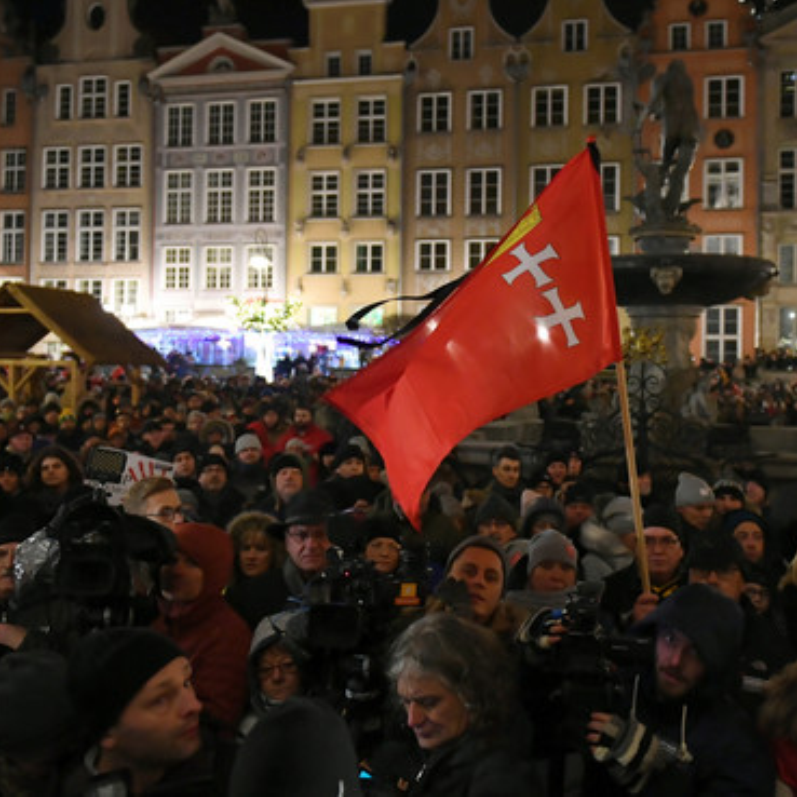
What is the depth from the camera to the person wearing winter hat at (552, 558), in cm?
452.0
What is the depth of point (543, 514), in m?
6.043
